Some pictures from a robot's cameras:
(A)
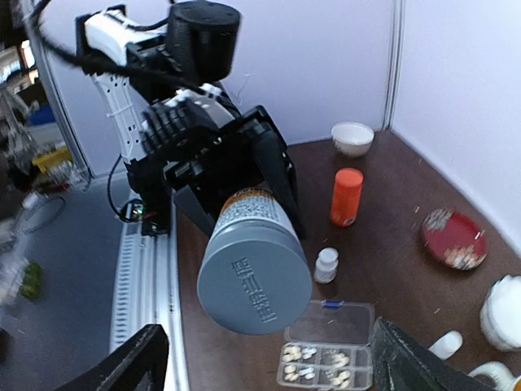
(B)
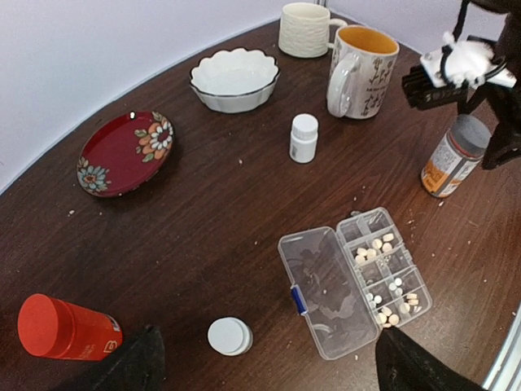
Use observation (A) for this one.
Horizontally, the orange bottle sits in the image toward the right.
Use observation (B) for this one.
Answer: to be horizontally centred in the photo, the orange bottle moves right.
